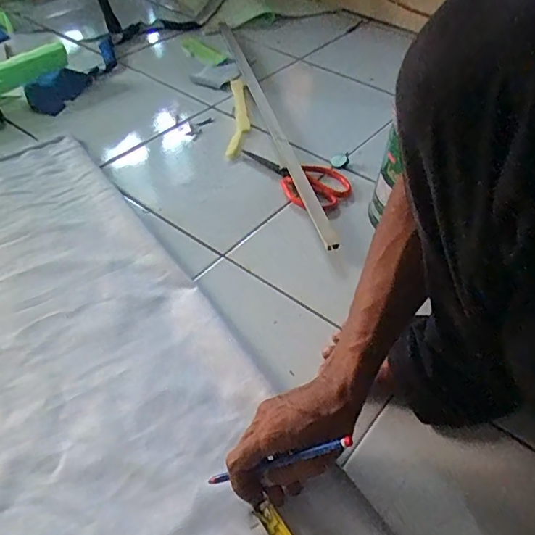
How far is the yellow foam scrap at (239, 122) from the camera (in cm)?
95.8
